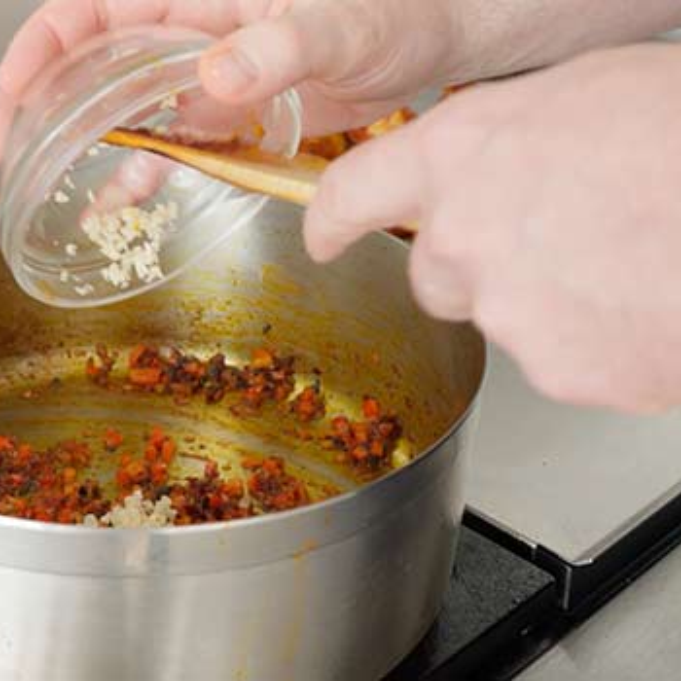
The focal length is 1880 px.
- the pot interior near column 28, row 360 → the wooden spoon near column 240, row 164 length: 26.6 centimetres
